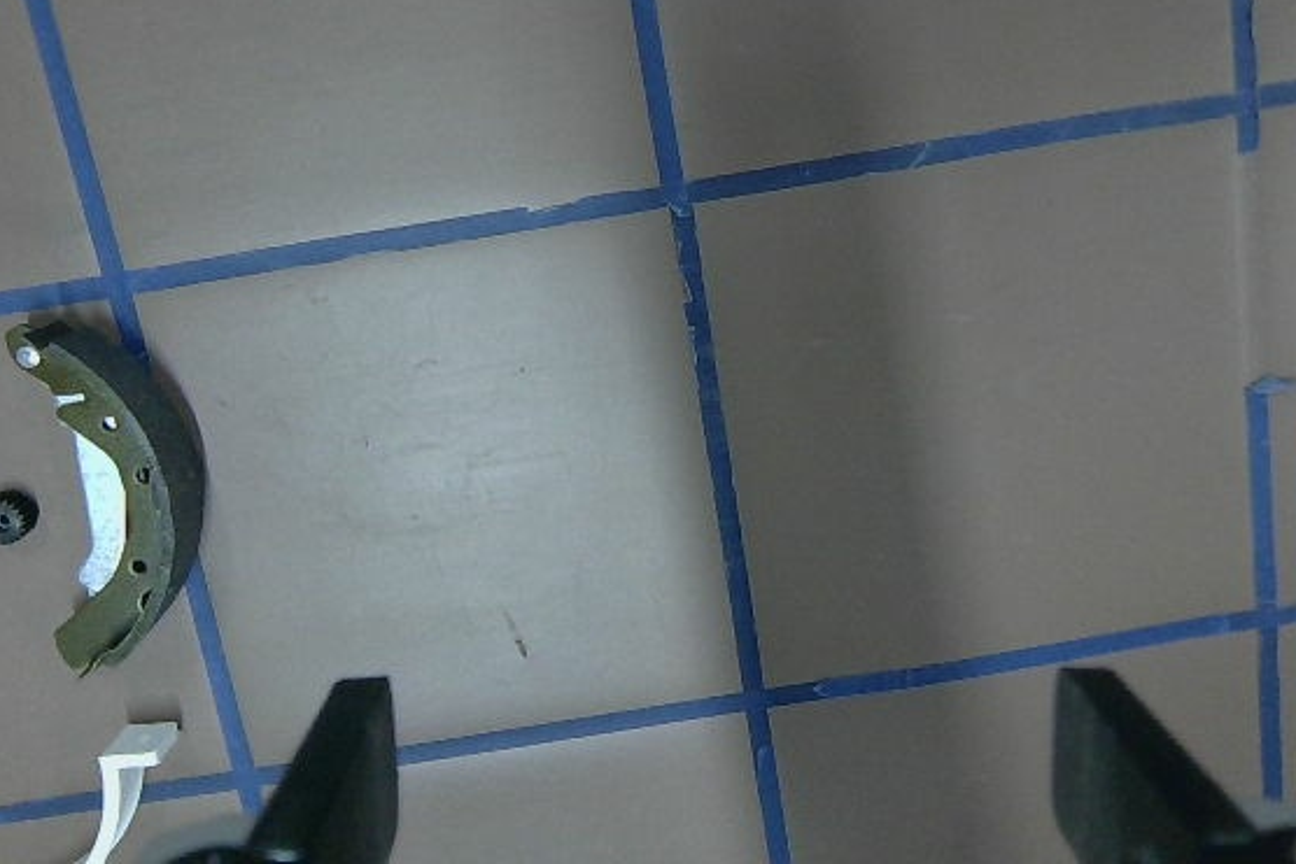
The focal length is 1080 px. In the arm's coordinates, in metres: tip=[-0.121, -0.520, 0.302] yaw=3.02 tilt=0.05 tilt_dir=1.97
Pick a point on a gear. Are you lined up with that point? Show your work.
Gear: at (8, 515)
Spot straight below the gripper: (647, 328)
Error right in the image ≈ -0.280 m
Error up in the image ≈ -0.074 m
Image right, in the arm's axes = (cos(yaw), sin(yaw)) = (cos(3.02), sin(3.02)) = (-0.993, 0.121)
Image up, in the arm's axes = (-sin(yaw), cos(yaw)) = (-0.121, -0.993)
Move = error right * image right + error up * image up = -0.280 * (-0.993, 0.121) + (-0.074) * (-0.121, -0.993) = (0.287, 0.040) m
New position = tip + move = (-0.121, -0.520) + (0.287, 0.040) = (0.166, -0.480) m
Length of the move = sqrt(0.287^2 + 0.040^2) = 0.290 m
Lined up (within 0.02 m)? 0.290 >= 0.02, so no
